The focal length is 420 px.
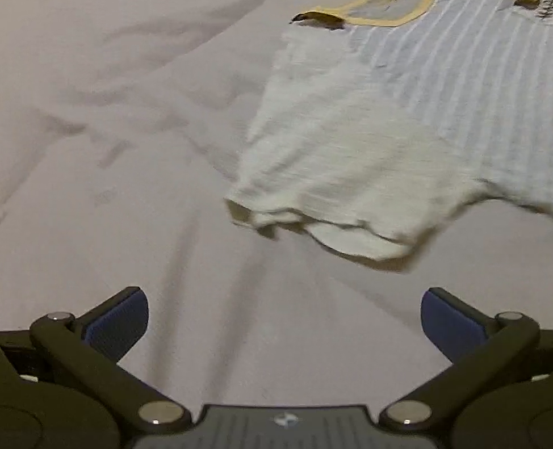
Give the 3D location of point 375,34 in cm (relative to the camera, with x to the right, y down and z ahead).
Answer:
(10.7, -20.7, 42.5)

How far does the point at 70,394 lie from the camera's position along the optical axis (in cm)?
6.5

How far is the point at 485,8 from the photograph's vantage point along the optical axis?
1.376 feet

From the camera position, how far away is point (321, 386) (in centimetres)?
27.2

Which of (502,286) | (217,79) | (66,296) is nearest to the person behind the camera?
(502,286)

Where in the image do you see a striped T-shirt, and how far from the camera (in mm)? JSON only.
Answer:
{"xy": [548, 99], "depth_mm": 334}

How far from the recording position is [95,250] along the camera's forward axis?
1.184ft

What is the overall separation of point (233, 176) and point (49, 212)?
0.636 ft

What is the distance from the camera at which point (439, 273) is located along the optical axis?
11.30 inches

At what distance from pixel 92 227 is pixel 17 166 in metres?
0.143

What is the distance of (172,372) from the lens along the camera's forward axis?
0.978ft

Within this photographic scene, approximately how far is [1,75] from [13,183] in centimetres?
23.2

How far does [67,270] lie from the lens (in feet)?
1.168

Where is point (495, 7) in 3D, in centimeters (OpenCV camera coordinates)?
(26.4, -26.2, 41.8)

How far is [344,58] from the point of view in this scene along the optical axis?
1.357ft

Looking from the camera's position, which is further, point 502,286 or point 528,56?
point 528,56

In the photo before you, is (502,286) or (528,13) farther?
(528,13)

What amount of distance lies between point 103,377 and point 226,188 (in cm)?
29.2
